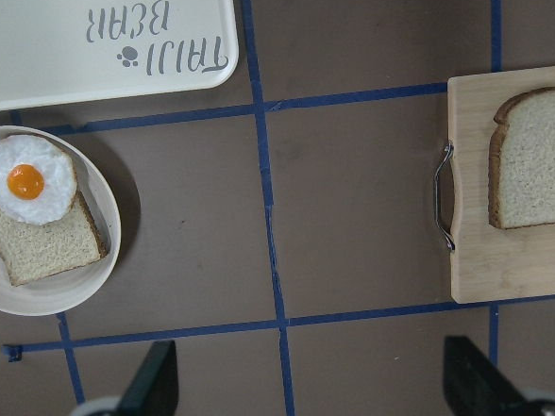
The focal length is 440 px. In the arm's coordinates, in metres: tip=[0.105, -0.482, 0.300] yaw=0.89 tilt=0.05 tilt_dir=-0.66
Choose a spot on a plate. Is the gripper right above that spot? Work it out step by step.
Plate: pixel (56, 293)
Spot straight below the gripper: (286, 198)
Error right in the image ≈ -0.251 m
Error up in the image ≈ -0.099 m
Image right, in the arm's axes = (cos(yaw), sin(yaw)) = (cos(0.89), sin(0.89)) = (0.629, 0.777)
Image up, in the arm's axes = (-sin(yaw), cos(yaw)) = (-0.777, 0.629)
Move = error right * image right + error up * image up = -0.251 * (0.629, 0.777) + (-0.099) * (-0.777, 0.629) = (-0.081, -0.257) m
New position = tip + move = (0.105, -0.482) + (-0.081, -0.257) = (0.024, -0.739) m
Distance to move = sqrt((-0.081)^2 + (-0.257)^2) = 0.269 m
Lined up (within 0.02 m)? 0.269 >= 0.02, so no
